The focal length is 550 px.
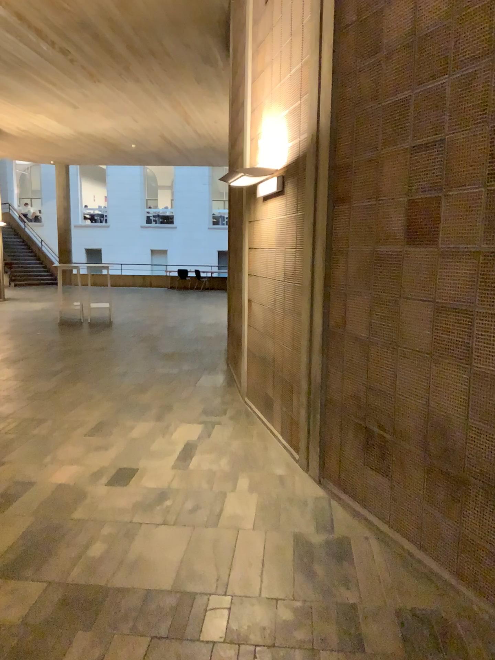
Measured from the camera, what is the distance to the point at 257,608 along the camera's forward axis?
2402 millimetres

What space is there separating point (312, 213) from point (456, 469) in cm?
193

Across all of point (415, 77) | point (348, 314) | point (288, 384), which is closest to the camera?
point (415, 77)

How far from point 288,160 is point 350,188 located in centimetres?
91

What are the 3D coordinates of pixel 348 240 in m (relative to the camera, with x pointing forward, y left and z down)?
(3.27, -0.59, -0.52)

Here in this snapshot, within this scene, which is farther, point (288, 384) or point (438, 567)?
point (288, 384)

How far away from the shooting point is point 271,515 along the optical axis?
324 cm

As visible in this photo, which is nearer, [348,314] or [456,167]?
[456,167]

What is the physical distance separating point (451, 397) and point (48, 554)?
2.12m

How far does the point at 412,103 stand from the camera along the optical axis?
8.79ft

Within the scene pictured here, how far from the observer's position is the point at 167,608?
94.1 inches

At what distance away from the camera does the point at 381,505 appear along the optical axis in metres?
3.04

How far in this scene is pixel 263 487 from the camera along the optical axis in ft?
11.9

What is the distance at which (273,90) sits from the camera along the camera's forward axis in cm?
402

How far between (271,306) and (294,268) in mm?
643

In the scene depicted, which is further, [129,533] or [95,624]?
[129,533]

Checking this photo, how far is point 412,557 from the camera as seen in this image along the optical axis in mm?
2764

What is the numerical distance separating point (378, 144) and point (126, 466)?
2.67 m

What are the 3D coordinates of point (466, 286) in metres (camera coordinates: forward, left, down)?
(2.39, -0.95, -0.18)

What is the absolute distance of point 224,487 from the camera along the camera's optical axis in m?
3.61

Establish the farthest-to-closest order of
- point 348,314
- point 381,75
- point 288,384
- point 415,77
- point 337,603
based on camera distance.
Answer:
point 288,384, point 348,314, point 381,75, point 415,77, point 337,603

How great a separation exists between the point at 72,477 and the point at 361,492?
1903 mm

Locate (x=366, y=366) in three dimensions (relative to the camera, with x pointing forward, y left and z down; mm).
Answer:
(3135, -669, 217)
